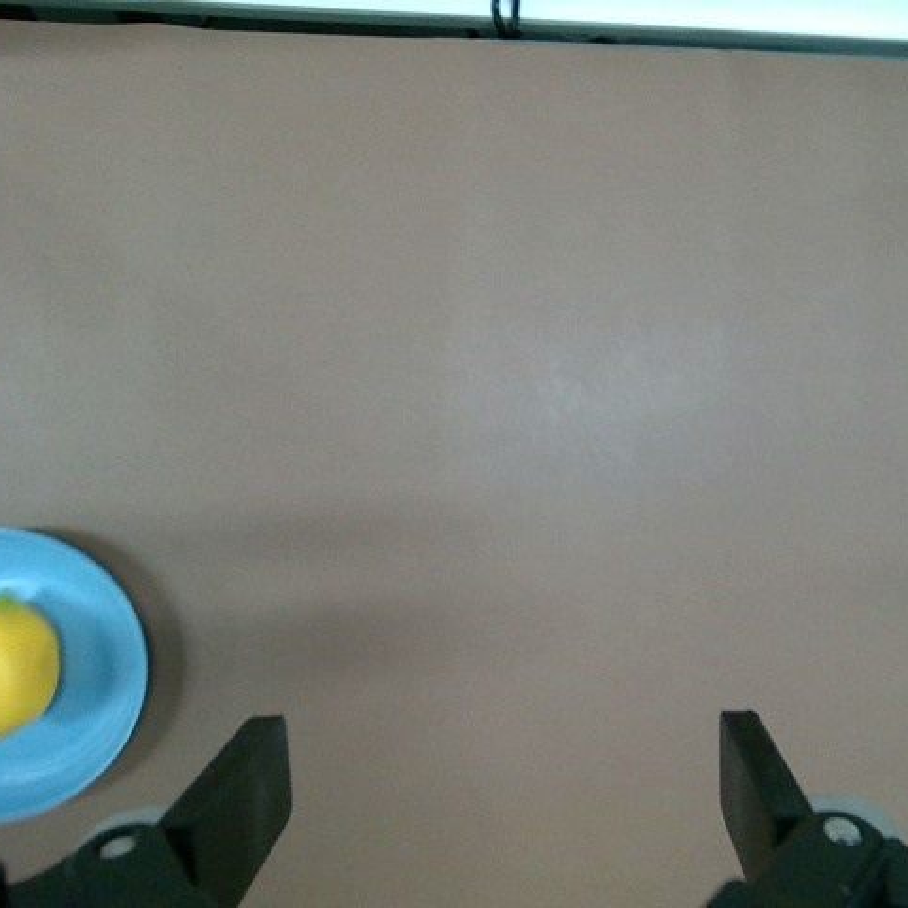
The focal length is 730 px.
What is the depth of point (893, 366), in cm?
59.0
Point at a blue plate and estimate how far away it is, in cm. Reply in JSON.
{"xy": [106, 710], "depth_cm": 51.3}
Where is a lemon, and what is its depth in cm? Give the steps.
Position in the image: (0, 666)
Edge pixels: (3, 594), (3, 736)
Apparent size = 736 - 594 = 142 px
Actual size ~ 9.1 cm
Depth = focal length * actual size / apparent size = 730 * 9.1 / 142 = 46.8 cm
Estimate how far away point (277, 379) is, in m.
0.542
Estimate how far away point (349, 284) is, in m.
0.546
